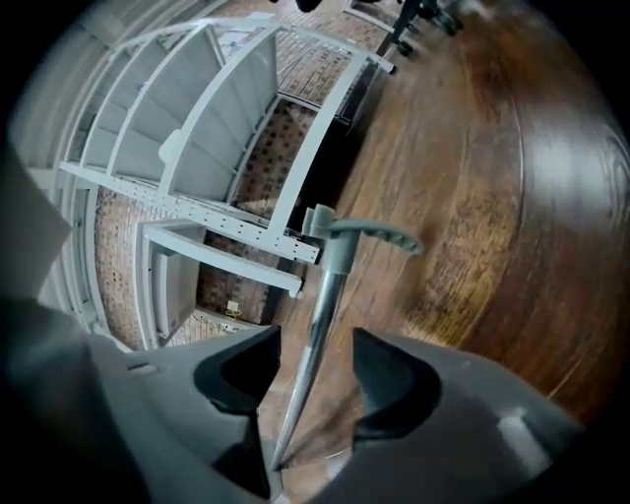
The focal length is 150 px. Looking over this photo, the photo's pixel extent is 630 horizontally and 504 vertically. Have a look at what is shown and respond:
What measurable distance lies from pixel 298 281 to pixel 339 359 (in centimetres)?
38.4

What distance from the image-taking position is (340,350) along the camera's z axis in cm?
19.0

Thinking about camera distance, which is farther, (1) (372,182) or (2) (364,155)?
(2) (364,155)

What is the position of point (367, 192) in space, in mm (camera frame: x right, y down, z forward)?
(112, -128, 296)

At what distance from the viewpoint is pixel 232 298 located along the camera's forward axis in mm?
1090

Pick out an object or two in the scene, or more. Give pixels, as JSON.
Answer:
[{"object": "pole", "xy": [321, 320]}, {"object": "grip", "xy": [377, 227]}]

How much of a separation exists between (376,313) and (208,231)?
119.0 cm

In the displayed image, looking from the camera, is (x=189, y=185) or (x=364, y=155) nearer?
(x=364, y=155)

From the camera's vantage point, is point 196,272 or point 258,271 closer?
point 258,271

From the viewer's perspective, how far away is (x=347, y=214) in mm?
365

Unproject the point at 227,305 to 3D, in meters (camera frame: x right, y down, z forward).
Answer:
(-0.736, 0.453, 1.093)

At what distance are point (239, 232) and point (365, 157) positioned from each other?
434 millimetres

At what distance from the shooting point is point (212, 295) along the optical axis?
1053mm

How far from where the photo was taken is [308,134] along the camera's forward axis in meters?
0.382

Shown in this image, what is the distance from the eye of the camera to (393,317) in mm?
131

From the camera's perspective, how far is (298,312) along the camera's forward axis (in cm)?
49.3

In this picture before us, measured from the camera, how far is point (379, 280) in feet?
0.570

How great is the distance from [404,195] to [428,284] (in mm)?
129
